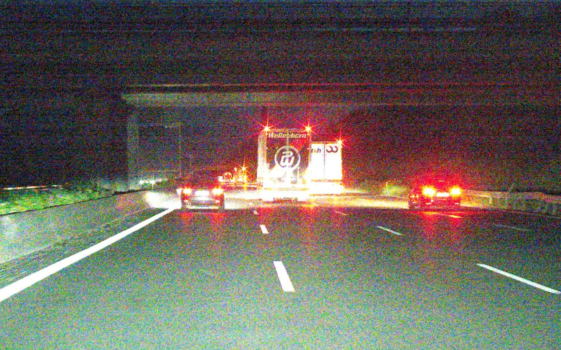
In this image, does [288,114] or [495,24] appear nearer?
[495,24]

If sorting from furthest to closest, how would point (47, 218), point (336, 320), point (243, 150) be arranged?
point (243, 150) → point (47, 218) → point (336, 320)

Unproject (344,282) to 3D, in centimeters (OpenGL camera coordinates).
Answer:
(92, -154, -2004)

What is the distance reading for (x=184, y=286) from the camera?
1930 cm

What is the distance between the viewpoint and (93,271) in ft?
72.0

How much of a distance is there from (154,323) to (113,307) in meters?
1.83

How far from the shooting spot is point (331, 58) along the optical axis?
4799cm

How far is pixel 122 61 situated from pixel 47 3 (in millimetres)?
3813

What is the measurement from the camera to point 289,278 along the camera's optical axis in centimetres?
2051

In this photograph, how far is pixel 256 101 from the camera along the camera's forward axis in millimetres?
66180

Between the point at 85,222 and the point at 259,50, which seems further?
the point at 259,50

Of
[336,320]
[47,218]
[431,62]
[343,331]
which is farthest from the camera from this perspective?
[431,62]

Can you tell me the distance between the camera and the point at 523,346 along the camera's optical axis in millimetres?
12755

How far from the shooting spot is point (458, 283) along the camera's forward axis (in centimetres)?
1985

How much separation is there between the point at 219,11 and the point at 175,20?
156 centimetres

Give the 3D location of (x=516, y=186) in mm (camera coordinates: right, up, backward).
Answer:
(12621, -611, -74787)

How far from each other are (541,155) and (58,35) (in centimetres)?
3991

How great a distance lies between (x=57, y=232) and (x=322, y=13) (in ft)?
67.5

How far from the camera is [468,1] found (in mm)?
48306

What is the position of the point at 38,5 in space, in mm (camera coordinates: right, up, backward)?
(-8322, 5818, -47754)

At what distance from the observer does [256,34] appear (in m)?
47.8

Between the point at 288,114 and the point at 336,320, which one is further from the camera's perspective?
the point at 288,114

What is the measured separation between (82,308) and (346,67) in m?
35.5
